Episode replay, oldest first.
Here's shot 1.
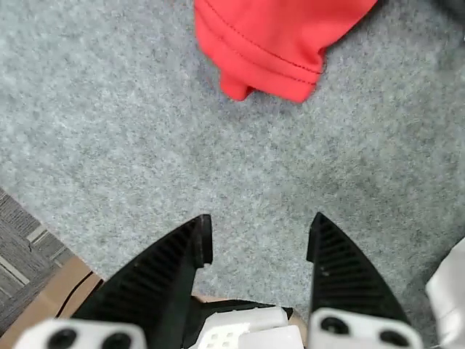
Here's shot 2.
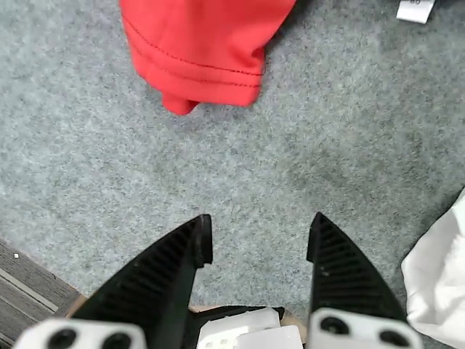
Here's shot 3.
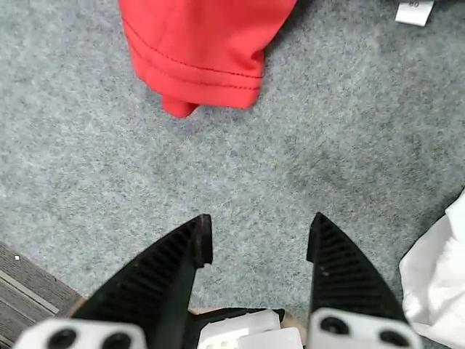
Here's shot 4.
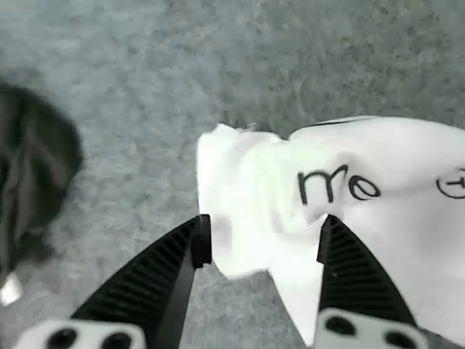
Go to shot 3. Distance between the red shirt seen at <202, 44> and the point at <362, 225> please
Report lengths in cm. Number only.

15.0

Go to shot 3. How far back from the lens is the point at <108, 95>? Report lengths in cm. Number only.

19.5

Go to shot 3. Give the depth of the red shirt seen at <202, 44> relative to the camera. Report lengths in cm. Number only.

14.8

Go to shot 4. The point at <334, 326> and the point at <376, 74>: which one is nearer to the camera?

point at <334, 326>

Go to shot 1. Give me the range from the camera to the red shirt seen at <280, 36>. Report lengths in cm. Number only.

14.8

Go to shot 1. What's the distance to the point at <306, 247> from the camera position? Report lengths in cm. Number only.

22.1

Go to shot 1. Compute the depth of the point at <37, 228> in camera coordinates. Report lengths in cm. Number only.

118.0

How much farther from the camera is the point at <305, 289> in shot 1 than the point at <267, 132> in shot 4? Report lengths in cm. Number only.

7.3

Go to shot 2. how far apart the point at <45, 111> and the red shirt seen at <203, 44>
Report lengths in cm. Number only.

11.4

